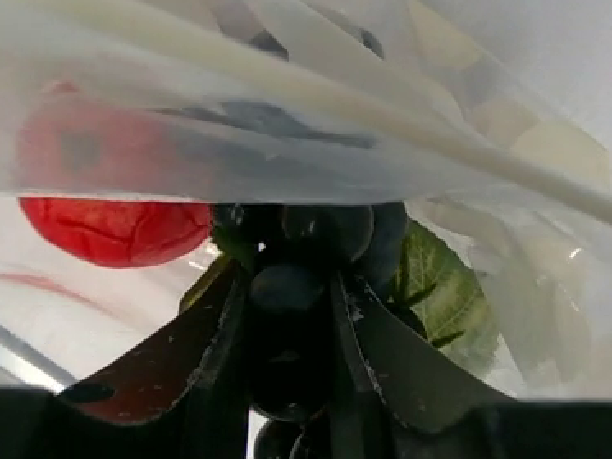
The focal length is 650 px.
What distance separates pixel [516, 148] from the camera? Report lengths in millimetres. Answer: 225 mm
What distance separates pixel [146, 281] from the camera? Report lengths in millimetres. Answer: 259 mm
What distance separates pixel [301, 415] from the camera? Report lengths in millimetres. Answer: 120 mm
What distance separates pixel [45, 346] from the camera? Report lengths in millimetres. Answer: 271 mm
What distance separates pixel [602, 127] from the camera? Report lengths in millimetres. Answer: 224 mm
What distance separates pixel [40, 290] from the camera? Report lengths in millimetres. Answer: 264 mm
